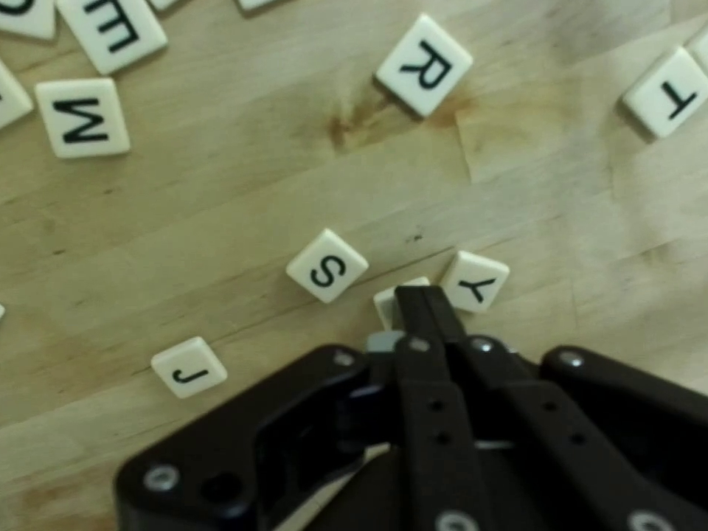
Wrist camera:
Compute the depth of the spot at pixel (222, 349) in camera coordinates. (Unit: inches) About 7.0 inches from the camera.
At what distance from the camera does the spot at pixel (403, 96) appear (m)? About 0.143 meters from the camera.
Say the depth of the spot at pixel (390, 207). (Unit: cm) Its depth is about 16.3 centimeters.
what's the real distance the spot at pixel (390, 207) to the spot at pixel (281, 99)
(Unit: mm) Approximately 45 millimeters.
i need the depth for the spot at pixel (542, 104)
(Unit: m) Roughly 0.155 meters.
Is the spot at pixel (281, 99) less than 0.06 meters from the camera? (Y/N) N
